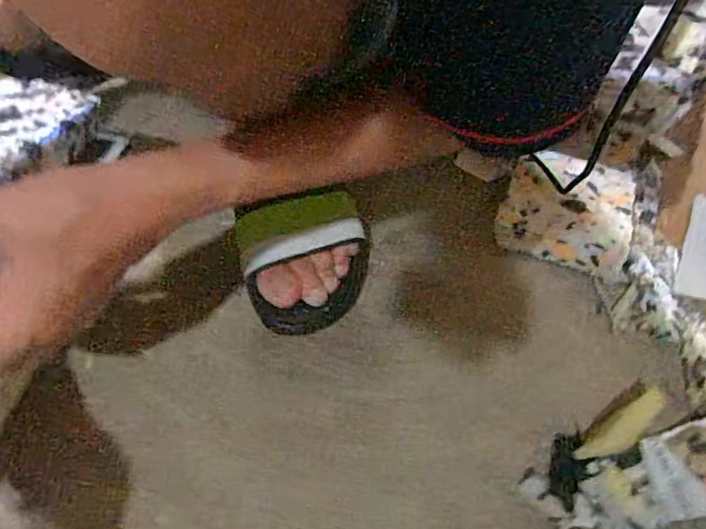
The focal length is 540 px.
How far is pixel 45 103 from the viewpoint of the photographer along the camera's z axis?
0.41 metres

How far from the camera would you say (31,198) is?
241mm

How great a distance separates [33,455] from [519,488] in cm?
31.5

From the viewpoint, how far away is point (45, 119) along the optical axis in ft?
1.31

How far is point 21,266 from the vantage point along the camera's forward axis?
24.3cm

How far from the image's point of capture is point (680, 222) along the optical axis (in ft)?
1.60

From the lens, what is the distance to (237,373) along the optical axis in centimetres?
39.9

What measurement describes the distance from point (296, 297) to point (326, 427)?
103mm

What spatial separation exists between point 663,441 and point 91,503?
370 millimetres

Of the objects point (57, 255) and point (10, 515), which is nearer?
point (57, 255)

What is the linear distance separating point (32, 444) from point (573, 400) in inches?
14.86

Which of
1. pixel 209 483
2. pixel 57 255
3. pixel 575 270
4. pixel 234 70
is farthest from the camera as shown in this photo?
pixel 575 270

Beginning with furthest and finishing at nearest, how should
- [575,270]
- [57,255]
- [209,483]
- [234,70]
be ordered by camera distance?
[575,270] → [209,483] → [234,70] → [57,255]

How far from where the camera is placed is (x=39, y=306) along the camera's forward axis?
0.833ft

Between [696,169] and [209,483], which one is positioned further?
[696,169]

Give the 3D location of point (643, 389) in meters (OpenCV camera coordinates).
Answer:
(0.211, 0.091, 0.390)

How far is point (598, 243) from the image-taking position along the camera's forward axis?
0.45 meters

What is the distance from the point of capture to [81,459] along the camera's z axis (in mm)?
351

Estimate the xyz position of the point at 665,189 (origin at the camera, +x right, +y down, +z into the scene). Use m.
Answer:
(0.298, -0.072, 0.513)

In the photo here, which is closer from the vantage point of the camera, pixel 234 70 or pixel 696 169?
pixel 234 70

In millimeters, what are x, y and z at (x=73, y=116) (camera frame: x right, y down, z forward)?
(-217, -115, 416)

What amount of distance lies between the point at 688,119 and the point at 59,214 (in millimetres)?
544

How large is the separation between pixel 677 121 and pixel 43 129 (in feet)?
1.87
